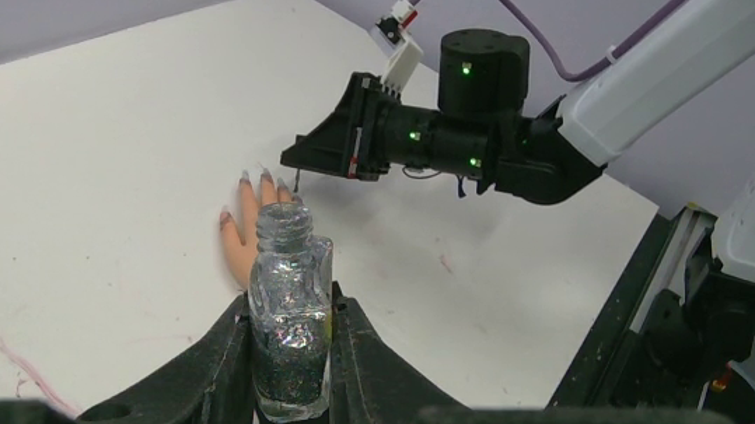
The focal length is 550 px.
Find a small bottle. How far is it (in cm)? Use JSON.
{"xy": [289, 294], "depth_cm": 12.1}
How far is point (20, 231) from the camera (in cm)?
49.6
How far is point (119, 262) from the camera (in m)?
0.498
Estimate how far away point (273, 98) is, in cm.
72.3
